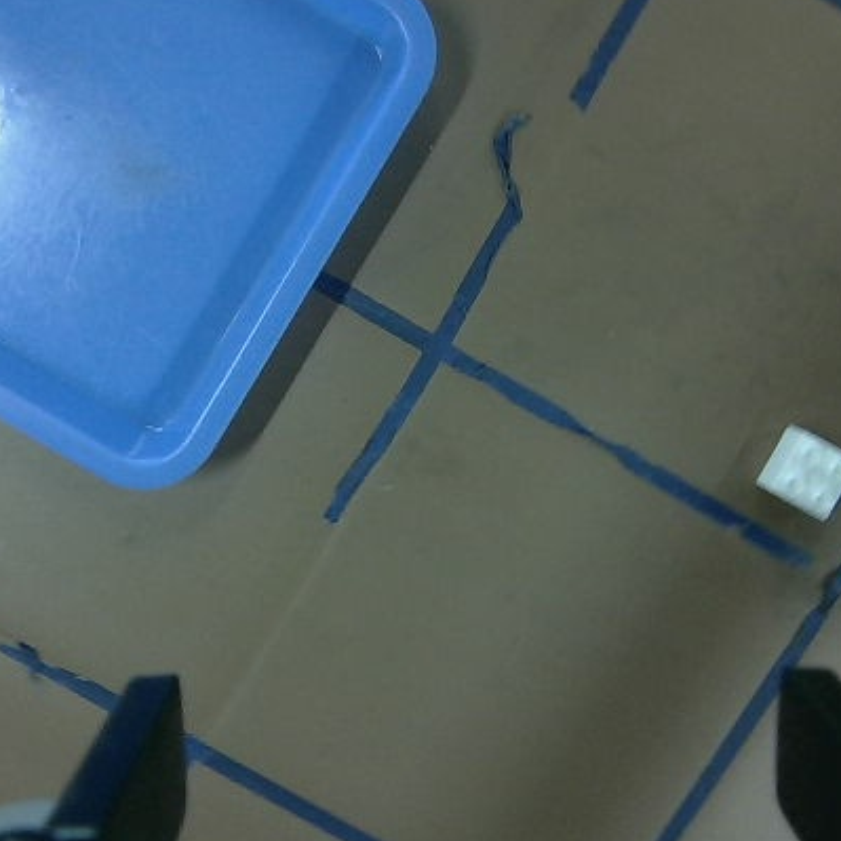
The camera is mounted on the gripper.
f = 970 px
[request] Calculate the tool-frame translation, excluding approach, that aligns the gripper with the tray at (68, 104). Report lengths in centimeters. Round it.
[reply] Shift 17 cm left and 14 cm up.
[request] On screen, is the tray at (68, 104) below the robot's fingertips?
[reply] No.
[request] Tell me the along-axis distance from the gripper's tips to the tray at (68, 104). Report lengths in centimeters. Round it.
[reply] Estimated 32 cm.
